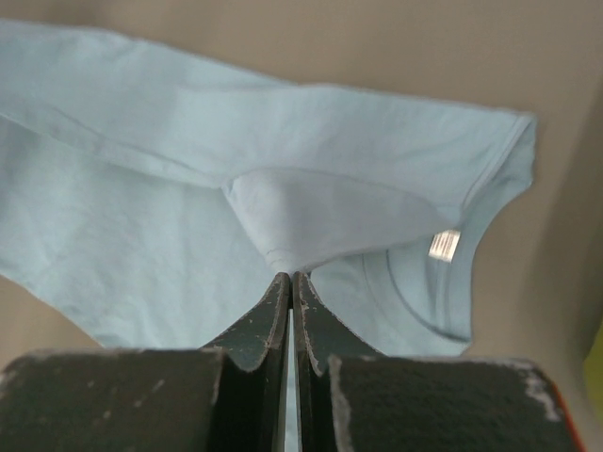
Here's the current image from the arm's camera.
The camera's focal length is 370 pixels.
farthest of the spot at pixel (x=401, y=315) and the spot at pixel (x=59, y=85) ... the spot at pixel (x=59, y=85)
spatial distance the spot at pixel (x=401, y=315) to the spot at pixel (x=27, y=397) ... 13.1 inches
the spot at pixel (x=505, y=250) z-depth ... 12.5 inches
the spot at pixel (x=27, y=397) z distance from camera ... 1.2 inches
excess range of the spot at pixel (x=268, y=29) relative to the spot at pixel (x=562, y=60) ... 3.4 inches
the spot at pixel (x=442, y=72) z distance from camera ... 13.7 inches
